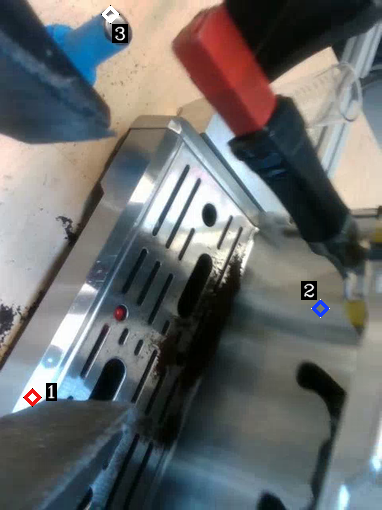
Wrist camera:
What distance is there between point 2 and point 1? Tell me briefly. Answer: Roughly 8.0 inches in a straight line.
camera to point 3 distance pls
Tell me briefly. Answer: Roughly 12.1 inches.
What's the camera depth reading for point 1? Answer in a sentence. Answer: I'd say 11.1 inches.
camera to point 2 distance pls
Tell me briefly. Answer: Approximately 13.8 inches.
